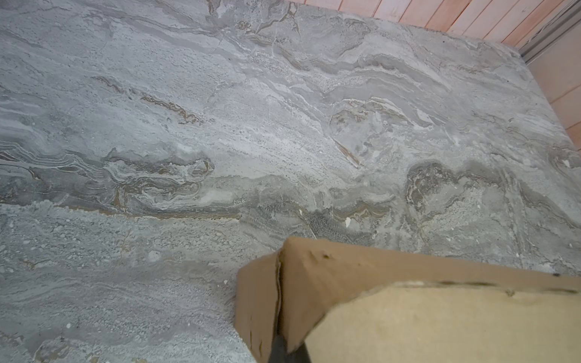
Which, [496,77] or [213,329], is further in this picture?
[496,77]

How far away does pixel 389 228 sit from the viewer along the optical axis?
0.329 meters

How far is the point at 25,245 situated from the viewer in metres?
0.208

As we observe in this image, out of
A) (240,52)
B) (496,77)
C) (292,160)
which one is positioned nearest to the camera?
(292,160)

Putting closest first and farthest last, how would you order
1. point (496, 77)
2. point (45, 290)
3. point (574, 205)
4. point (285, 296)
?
point (285, 296), point (45, 290), point (574, 205), point (496, 77)

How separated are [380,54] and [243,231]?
39.8 centimetres

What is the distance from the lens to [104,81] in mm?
293

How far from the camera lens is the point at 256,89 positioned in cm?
35.6

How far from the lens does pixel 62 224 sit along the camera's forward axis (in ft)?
0.731

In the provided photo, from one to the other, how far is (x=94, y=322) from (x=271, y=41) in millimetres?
391

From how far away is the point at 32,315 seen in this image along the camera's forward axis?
0.190 metres

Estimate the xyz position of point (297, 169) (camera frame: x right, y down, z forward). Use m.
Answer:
(0.008, -0.012, 0.322)

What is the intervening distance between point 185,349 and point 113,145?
0.665 feet

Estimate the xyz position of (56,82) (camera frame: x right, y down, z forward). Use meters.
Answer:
(-0.247, -0.097, 0.276)

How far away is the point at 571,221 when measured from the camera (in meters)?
0.460

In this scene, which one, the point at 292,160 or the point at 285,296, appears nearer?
the point at 285,296

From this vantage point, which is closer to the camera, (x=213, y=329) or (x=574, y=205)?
(x=213, y=329)

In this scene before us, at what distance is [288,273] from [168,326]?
0.184m

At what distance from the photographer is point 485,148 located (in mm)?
465

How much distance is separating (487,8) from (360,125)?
45.0 centimetres

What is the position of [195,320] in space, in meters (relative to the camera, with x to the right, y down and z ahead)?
(-0.086, 0.119, 0.222)

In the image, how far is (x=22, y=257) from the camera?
0.671ft

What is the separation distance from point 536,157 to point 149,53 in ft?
2.258
